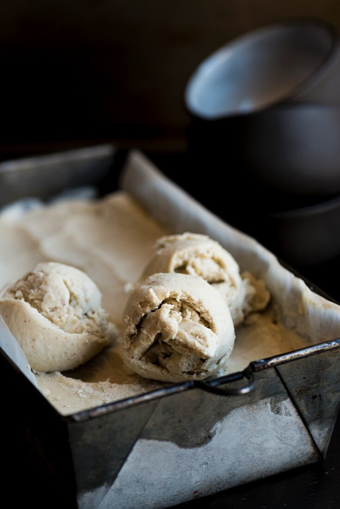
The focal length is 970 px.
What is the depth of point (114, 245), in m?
0.53
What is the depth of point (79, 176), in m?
0.60
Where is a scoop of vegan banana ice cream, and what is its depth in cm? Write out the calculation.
Pixel: (209, 270)
Endpoints: (157, 240), (267, 304)
Size in pixels = √((267 − 157)² + (304 − 240)²) = 127 px
Real size ≈ 5.9 cm
Distance = focal length × real size ÷ size in pixels = 970 × 5.9 ÷ 127 = 45.1 cm
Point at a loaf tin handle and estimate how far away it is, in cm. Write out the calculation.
Pixel: (228, 380)
Endpoints: (194, 386), (255, 380)
Size in pixels = √((255 − 194)² + (386 − 380)²) = 61 px
Real size ≈ 2.2 cm
Distance = focal length × real size ÷ size in pixels = 970 × 2.2 ÷ 61 = 35.0 cm
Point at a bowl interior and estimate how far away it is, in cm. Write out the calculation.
Pixel: (258, 69)
Endpoints: (186, 104), (331, 32)
Size in pixels = √((331 − 186)² + (104 − 32)²) = 162 px
Real size ≈ 9.9 cm
Distance = focal length × real size ÷ size in pixels = 970 × 9.9 ÷ 162 = 59.3 cm
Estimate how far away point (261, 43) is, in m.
0.59
